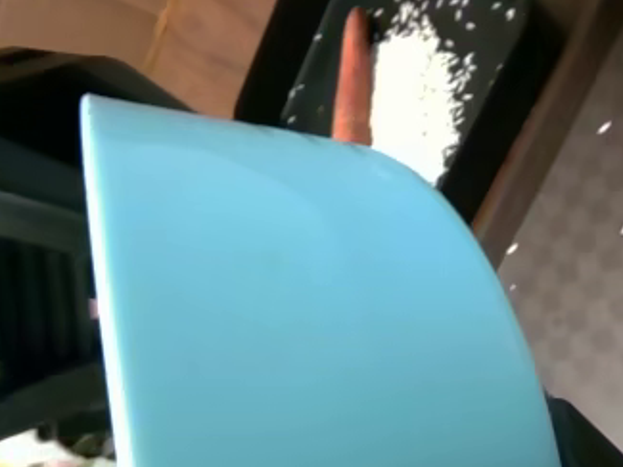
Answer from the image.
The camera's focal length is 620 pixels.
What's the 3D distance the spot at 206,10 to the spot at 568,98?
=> 54.4 cm
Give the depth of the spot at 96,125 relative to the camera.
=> 7.7 cm
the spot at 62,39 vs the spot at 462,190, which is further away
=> the spot at 62,39
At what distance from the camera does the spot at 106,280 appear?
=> 6.4 cm
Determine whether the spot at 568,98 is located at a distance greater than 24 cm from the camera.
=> yep
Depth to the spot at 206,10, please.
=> 75.1 cm
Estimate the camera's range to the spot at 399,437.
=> 6.4 cm
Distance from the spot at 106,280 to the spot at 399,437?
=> 3.3 cm
